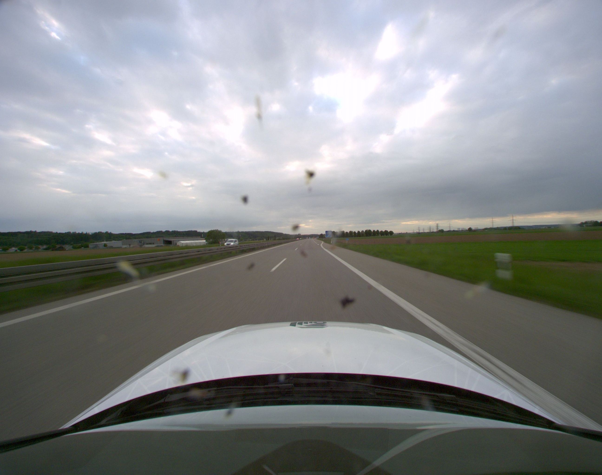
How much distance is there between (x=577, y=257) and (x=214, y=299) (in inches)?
1137

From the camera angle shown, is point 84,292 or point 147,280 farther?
point 147,280

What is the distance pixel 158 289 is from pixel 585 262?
90.1 ft

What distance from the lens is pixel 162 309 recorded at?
4.86 m

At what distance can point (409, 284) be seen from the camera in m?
7.00

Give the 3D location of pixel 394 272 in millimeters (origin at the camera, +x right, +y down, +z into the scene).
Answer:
(3688, 1498, 9324)

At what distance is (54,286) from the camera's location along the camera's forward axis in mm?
6771

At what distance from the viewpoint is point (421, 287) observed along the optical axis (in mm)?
6612

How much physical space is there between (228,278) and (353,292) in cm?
495

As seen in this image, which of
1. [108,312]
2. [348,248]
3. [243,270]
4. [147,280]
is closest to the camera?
[108,312]

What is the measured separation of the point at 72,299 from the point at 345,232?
120 feet

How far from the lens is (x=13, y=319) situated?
14.4 feet

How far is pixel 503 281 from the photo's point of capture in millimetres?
6346

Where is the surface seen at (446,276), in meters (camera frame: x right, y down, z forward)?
(5.35, 1.49, 8.50)

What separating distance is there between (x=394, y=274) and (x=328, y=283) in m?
3.11

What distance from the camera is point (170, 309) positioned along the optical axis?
16.0ft

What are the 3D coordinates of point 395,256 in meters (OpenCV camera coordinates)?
(5.71, 1.26, 14.24)

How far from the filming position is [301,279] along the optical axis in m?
8.40

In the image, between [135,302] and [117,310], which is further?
[135,302]

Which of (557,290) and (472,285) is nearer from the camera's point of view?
(557,290)

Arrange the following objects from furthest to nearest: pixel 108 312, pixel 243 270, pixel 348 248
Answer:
pixel 348 248
pixel 243 270
pixel 108 312

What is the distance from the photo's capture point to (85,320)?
4.30 meters

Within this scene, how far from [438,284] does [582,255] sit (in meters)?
24.6
